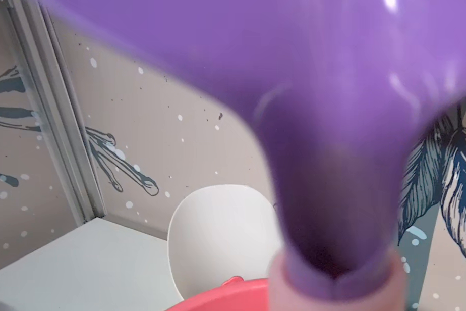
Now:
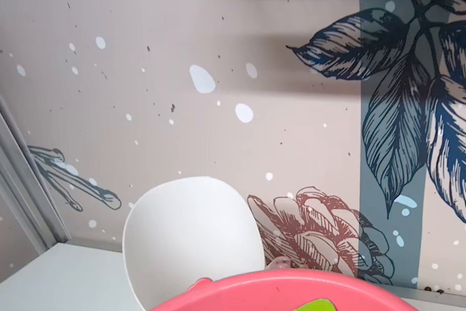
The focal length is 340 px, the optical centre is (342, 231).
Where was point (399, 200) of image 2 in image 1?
[411, 230]
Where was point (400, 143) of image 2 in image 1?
[418, 180]
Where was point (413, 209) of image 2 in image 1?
[423, 241]
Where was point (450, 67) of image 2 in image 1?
out of view
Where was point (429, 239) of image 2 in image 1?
[434, 270]
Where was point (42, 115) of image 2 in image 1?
[103, 103]
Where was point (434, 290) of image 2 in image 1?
out of view
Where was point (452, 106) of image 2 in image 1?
out of view
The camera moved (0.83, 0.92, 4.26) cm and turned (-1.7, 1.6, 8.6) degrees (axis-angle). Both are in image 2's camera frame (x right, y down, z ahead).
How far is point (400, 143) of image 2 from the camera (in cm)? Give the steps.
Same point in image 1: (418, 180)
Lens distortion: small, but non-square pixels can throw off triangulation
Estimated depth ~ 41.4 cm
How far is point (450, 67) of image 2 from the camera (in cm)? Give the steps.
Same point in image 1: out of view, so can't triangulate
Estimated depth ~ 36.0 cm
